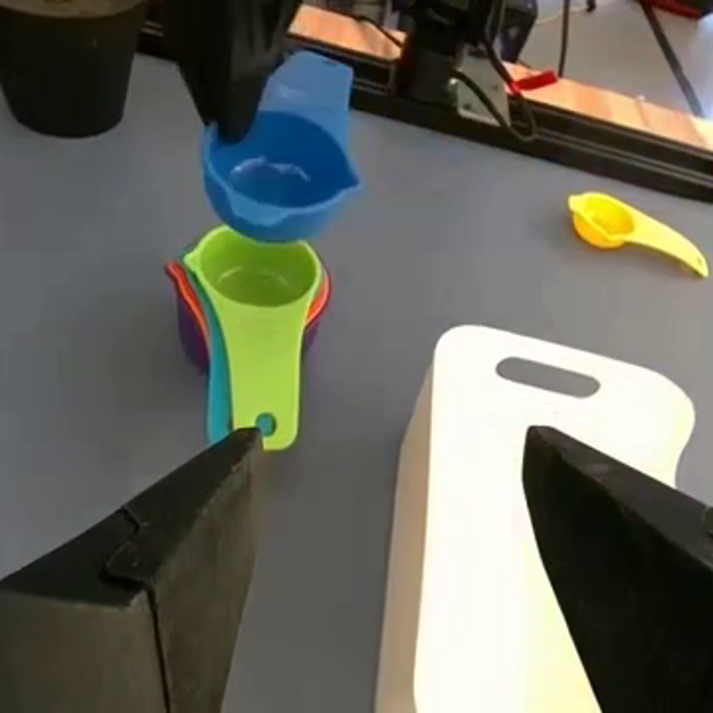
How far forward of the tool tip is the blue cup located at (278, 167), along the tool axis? about 7.9 in
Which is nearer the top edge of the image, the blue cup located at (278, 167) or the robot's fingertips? the blue cup located at (278, 167)
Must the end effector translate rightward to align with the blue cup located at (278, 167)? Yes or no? no
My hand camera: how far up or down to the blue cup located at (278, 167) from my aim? up 1.4 in
